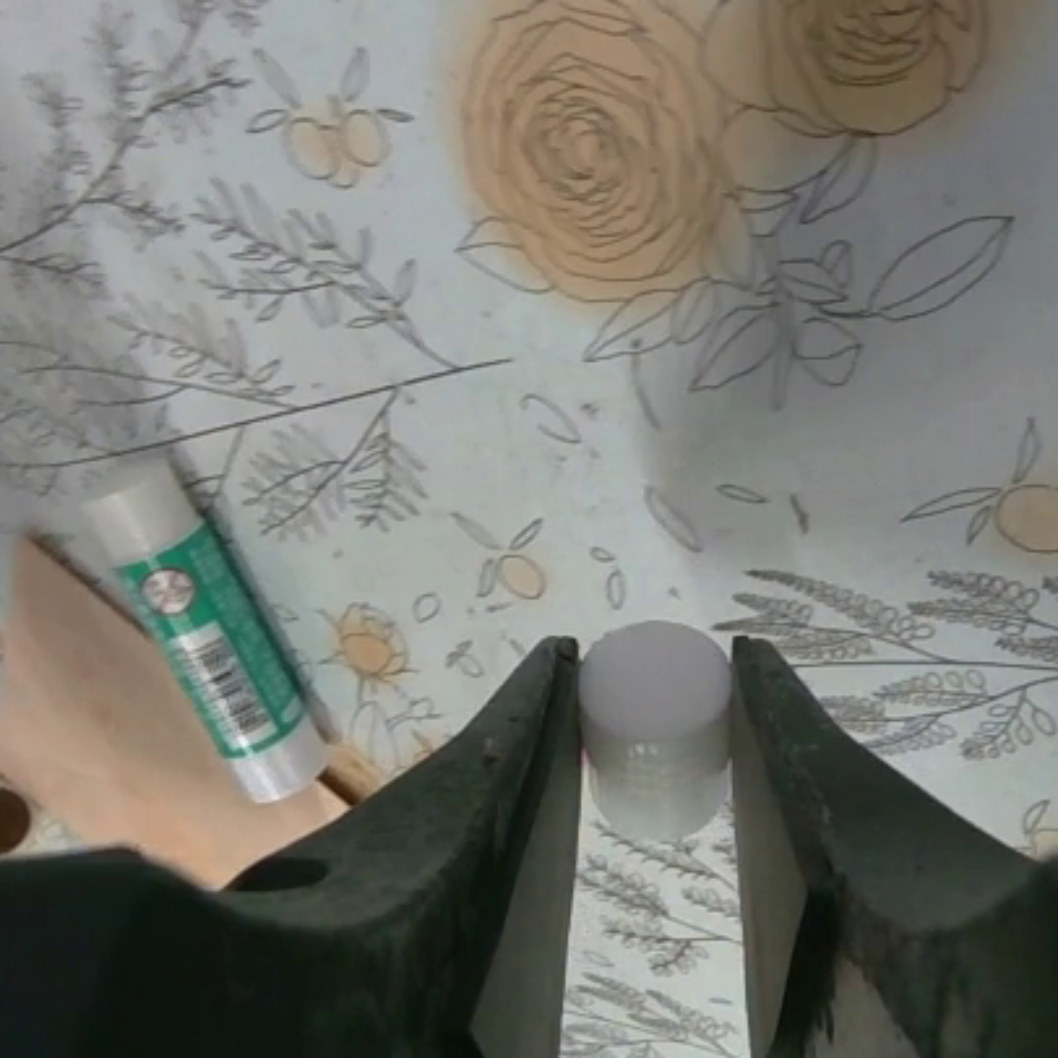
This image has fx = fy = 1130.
the glue stick at x=170, y=564 span across (cm) = 1.9
the glue stick at x=170, y=564 range from camera (cm) = 21.5
the glue stick at x=170, y=564 longest dimension (cm) = 7.5
